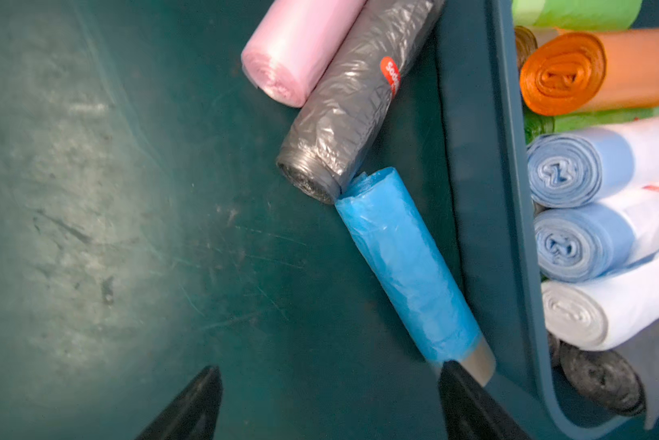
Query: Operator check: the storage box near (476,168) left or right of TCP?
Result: Right, as far as I can tell.
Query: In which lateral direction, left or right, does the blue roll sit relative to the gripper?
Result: Right, I think.
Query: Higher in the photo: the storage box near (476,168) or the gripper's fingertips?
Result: The storage box near (476,168) is higher in the photo.
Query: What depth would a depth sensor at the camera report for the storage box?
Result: Roughly 19.0 centimetres.
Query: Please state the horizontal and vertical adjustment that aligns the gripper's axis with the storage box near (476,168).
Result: The gripper should go 10.6 centimetres to the right and 4.0 centimetres up.
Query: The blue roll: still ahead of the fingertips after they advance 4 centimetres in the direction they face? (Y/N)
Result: Y
